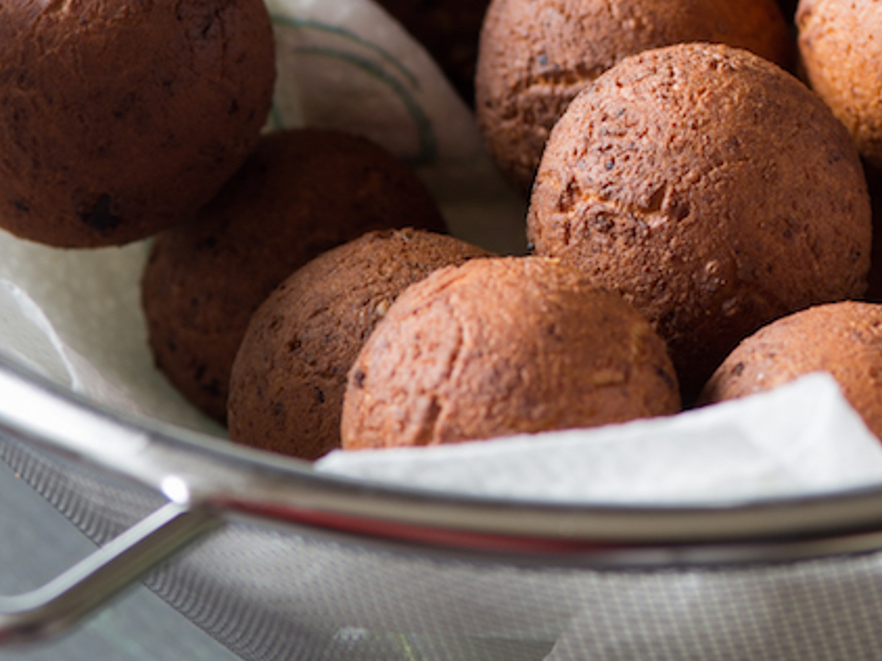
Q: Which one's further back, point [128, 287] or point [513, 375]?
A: Point [128, 287].
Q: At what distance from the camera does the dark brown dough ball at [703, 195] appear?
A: Around 281 mm.
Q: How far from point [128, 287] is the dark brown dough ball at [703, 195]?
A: Around 92 mm.
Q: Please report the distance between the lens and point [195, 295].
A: Around 315 mm.
